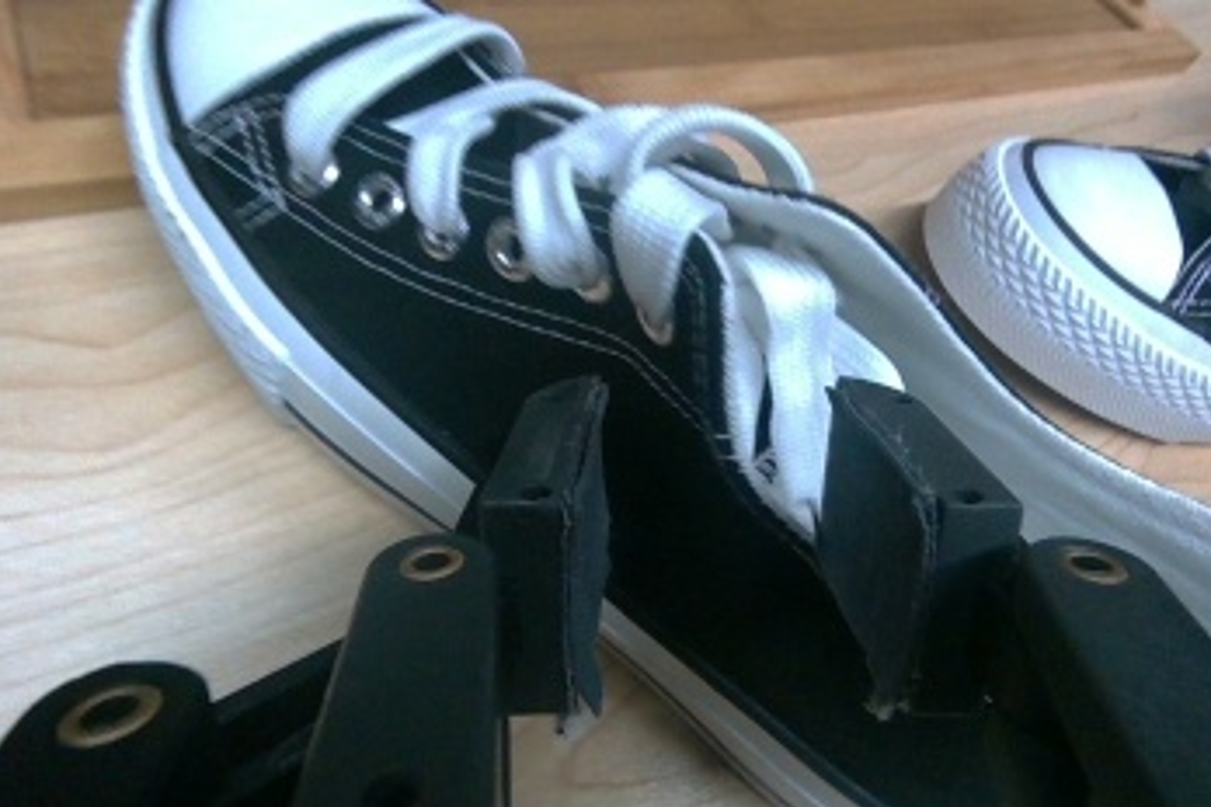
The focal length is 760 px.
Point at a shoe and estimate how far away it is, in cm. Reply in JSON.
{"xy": [1167, 276], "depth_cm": 18.4}
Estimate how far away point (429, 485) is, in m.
0.125
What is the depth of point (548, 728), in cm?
13.8
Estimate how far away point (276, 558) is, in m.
0.142
